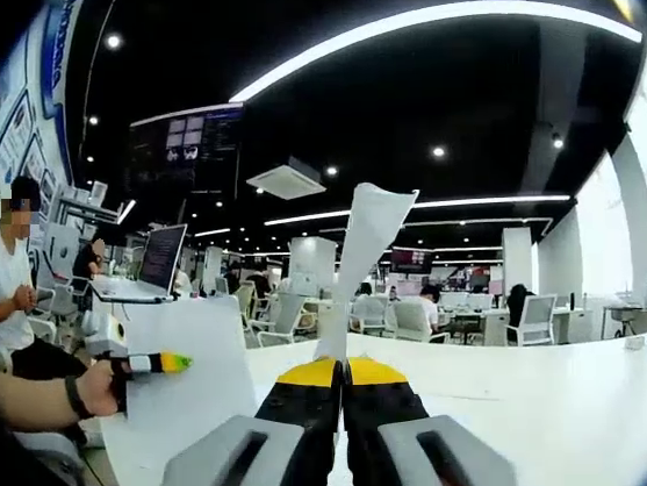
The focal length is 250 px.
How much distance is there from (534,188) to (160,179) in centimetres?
481.1

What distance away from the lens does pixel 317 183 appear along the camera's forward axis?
3.653m

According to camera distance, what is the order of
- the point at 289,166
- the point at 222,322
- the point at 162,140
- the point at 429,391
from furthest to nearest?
the point at 289,166, the point at 162,140, the point at 429,391, the point at 222,322

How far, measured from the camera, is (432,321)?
223.2 centimetres

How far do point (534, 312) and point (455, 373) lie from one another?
2.111m

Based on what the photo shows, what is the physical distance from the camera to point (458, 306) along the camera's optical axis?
321.4 centimetres

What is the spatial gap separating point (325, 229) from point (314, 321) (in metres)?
2.411

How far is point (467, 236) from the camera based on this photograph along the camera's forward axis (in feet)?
16.707

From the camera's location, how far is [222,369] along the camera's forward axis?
12.02 inches

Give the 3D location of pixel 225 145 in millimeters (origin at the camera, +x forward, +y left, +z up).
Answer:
(771, 349, 342)

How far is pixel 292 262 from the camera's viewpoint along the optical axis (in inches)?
221.21

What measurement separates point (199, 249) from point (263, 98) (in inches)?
172.58

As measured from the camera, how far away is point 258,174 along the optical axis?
3.426 metres

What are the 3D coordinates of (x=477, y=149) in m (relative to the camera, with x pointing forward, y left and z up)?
(2.601, -2.019, 1.264)

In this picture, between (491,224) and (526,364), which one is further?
(491,224)

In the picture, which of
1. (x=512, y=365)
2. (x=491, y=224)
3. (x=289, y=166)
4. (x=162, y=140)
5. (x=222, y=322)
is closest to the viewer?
(x=222, y=322)

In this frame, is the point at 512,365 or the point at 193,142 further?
the point at 193,142

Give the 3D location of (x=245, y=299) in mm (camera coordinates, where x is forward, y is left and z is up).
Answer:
(3051, 1030, -733)

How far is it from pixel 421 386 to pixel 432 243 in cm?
535.2

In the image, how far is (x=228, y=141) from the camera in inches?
30.22

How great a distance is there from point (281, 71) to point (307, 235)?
4.439 m

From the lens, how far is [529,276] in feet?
13.326

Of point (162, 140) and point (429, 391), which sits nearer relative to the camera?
point (429, 391)
